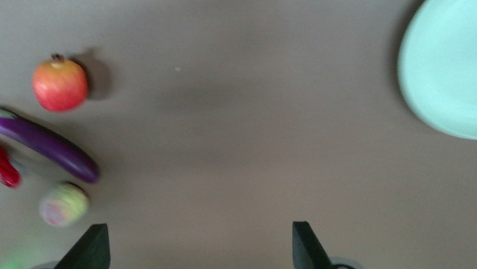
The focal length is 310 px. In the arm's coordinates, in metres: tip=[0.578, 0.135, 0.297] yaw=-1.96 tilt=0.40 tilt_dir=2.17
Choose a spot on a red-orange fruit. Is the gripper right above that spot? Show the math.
Red-orange fruit: at (60, 83)
Spot straight below the gripper: (260, 66)
Gap right in the image ~ -0.274 m
Gap up in the image ~ -0.023 m
Image right, in the arm's axes = (cos(yaw), sin(yaw)) = (cos(-1.96), sin(-1.96)) = (-0.379, -0.925)
Image up, in the arm's axes = (-sin(yaw), cos(yaw)) = (0.925, -0.379)
Move = gap right * image right + gap up * image up = -0.274 * (-0.379, -0.925) + (-0.023) * (0.925, -0.379) = (0.083, 0.262) m
New position = tip + move = (0.578, 0.135) + (0.083, 0.262) = (0.661, 0.397) m
Length of the move = sqrt(0.083**2 + 0.262**2) = 0.275 m
Lined up (within 0.02 m)? 0.275 >= 0.02, so no
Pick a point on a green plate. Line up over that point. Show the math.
Green plate: at (445, 56)
Spot straight below the gripper: (260, 66)
Gap right in the image ~ 0.218 m
Gap up in the image ~ 0.028 m
Image right, in the arm's axes = (cos(yaw), sin(yaw)) = (cos(-1.96), sin(-1.96)) = (-0.379, -0.925)
Image up, in the arm's axes = (-sin(yaw), cos(yaw)) = (0.925, -0.379)
Move = gap right * image right + gap up * image up = 0.218 * (-0.379, -0.925) + 0.028 * (0.925, -0.379) = (-0.057, -0.212) m
New position = tip + move = (0.578, 0.135) + (-0.057, -0.212) = (0.521, -0.077) m
Length of the move = sqrt((-0.057)**2 + (-0.212)**2) = 0.220 m
Lined up to begin with (within 0.02 m)? 0.220 >= 0.02, so no
